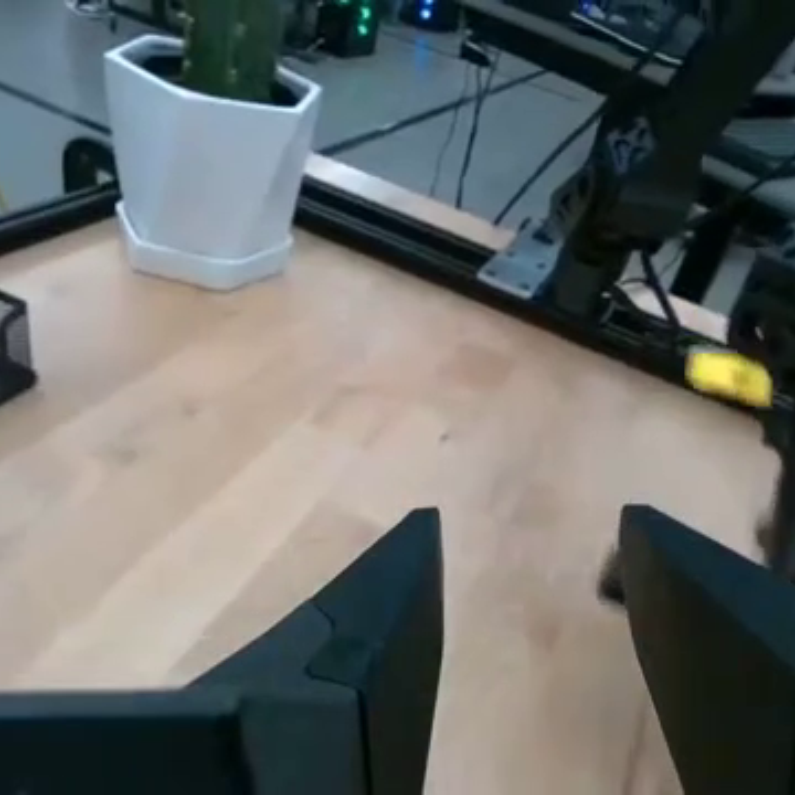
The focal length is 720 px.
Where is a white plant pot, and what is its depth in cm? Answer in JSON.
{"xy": [213, 153], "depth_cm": 46.3}
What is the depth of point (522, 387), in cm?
52.3
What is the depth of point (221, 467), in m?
0.387
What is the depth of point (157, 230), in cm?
50.2
